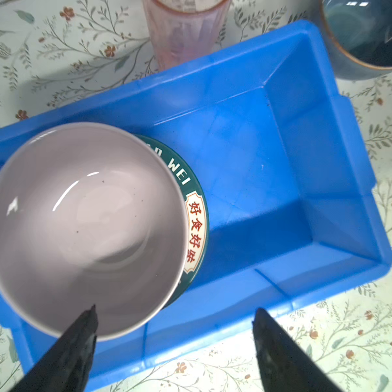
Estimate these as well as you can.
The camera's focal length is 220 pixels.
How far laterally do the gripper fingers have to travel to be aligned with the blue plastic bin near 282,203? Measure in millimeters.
right: 153 mm

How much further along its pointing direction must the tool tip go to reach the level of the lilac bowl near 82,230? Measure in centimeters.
12.4 cm

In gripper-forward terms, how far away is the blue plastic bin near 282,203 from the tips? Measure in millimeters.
201 mm

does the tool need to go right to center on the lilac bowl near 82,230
nope

